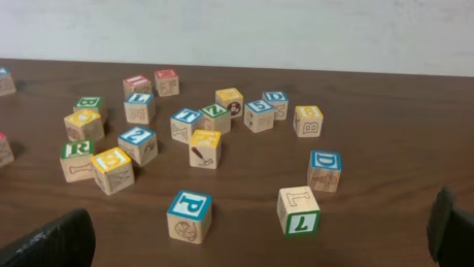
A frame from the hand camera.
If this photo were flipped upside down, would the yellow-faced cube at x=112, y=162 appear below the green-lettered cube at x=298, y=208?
yes
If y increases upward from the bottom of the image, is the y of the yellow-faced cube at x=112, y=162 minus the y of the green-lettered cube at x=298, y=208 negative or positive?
positive
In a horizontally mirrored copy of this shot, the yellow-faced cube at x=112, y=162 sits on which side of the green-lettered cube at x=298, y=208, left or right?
right
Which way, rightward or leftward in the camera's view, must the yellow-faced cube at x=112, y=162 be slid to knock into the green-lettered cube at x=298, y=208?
rightward
